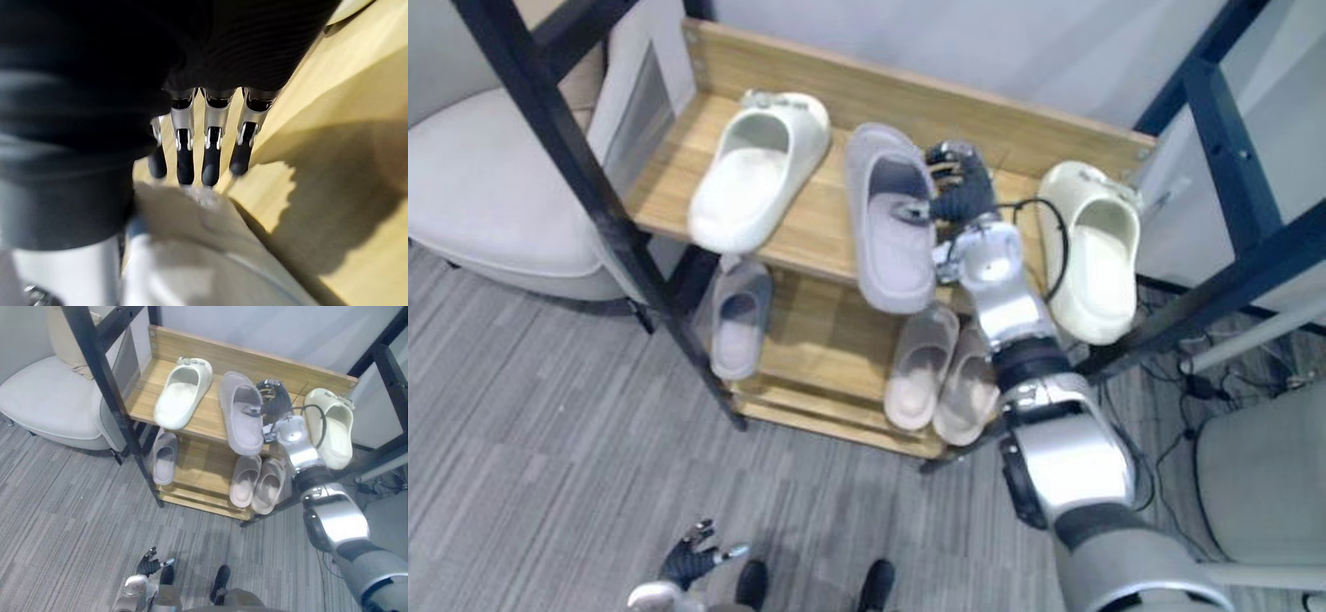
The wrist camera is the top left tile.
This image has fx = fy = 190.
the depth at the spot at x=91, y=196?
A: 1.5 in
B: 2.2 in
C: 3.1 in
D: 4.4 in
B
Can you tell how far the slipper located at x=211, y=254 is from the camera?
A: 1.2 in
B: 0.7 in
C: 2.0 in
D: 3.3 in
D
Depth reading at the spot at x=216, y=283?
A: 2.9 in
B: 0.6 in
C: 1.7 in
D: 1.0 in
A
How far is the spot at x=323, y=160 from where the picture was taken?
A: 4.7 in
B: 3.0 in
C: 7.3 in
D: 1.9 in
A
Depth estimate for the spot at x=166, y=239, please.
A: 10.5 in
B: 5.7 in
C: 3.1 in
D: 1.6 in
C
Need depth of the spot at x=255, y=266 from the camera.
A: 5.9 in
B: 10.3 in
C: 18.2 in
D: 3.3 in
D
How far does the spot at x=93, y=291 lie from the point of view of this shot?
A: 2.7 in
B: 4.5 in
A
